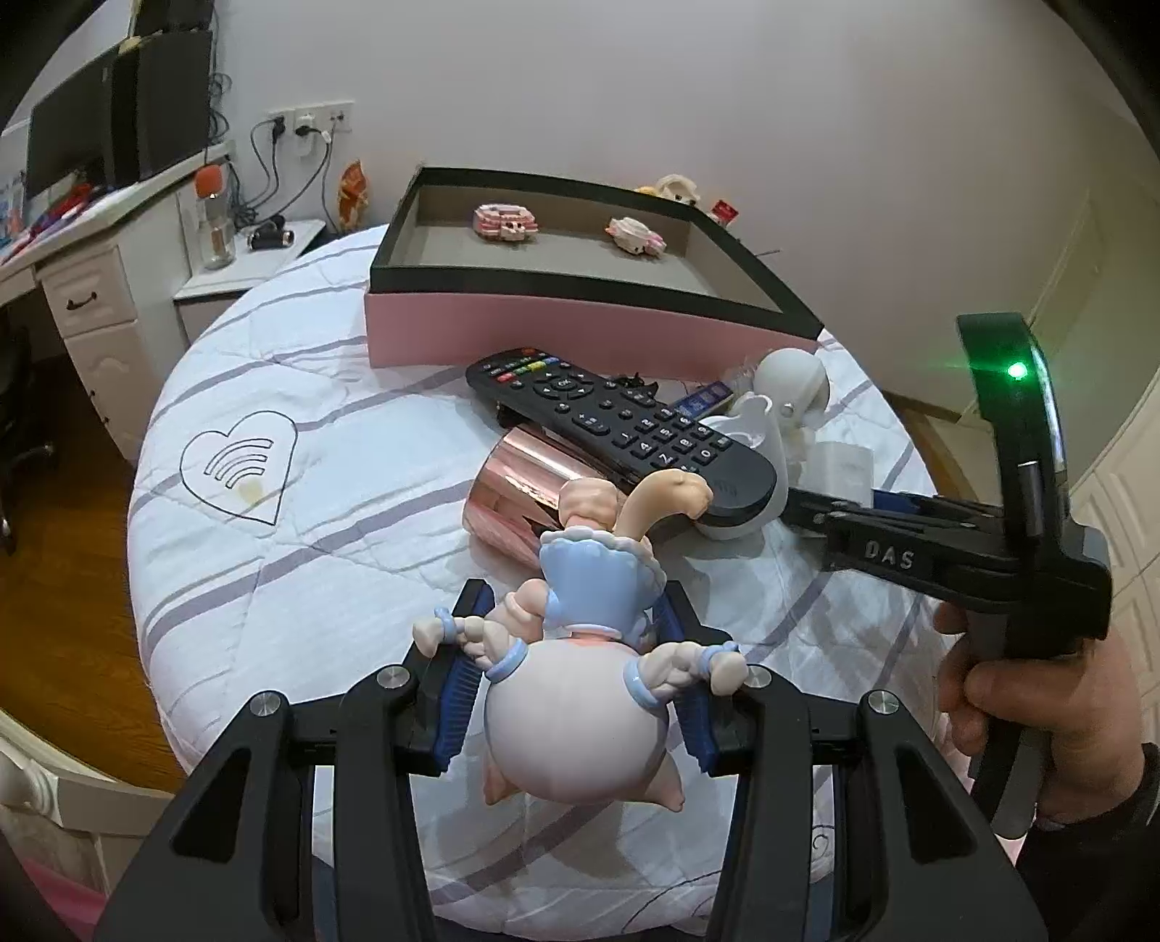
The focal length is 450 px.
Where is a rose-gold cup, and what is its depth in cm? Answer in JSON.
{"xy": [513, 501], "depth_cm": 14.5}
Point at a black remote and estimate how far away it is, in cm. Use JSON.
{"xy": [634, 436], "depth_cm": 16.0}
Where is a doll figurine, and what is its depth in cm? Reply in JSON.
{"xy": [578, 708], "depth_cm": 7.6}
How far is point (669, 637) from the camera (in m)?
0.100
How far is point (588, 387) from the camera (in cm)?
18.9
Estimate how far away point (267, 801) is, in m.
0.040
